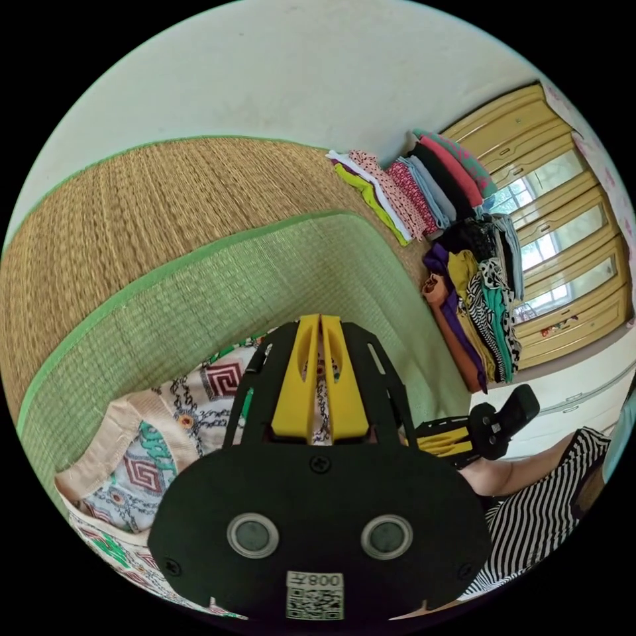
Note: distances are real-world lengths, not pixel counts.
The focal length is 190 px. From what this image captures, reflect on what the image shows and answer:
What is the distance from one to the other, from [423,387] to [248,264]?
0.360m

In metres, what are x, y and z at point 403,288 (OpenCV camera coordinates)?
(0.188, -0.080, 0.395)

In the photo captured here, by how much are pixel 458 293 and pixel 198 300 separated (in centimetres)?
54.3

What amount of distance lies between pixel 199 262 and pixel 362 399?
0.651 ft

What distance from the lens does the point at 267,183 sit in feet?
0.837

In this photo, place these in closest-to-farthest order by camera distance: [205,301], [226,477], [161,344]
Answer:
[226,477], [161,344], [205,301]

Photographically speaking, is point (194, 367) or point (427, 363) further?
point (427, 363)

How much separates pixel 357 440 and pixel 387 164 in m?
0.964

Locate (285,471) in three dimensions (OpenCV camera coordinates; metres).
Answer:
(-0.010, 0.043, 0.044)

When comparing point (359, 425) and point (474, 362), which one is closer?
point (359, 425)

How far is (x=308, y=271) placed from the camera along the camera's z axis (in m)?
0.252

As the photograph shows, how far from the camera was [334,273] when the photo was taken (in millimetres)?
279

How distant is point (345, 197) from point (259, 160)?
22.1 cm

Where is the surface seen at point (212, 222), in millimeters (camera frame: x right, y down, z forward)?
(-130, -123, 186)

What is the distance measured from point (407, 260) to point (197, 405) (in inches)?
21.52

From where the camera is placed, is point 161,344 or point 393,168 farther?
point 393,168

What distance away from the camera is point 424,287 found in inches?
18.10

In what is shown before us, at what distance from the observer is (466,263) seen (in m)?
0.504

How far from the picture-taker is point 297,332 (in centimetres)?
10.4

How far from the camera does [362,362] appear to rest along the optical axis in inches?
3.46

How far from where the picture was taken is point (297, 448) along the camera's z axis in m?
0.051

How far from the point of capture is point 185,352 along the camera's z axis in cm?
14.2

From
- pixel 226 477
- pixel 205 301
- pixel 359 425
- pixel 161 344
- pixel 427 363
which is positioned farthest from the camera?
pixel 427 363
